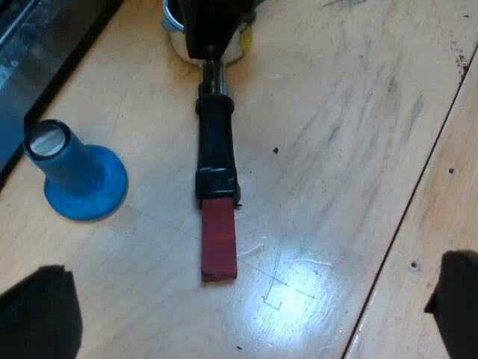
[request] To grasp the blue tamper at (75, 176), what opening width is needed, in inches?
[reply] 1.8
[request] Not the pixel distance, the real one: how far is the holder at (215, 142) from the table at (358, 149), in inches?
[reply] 3.9
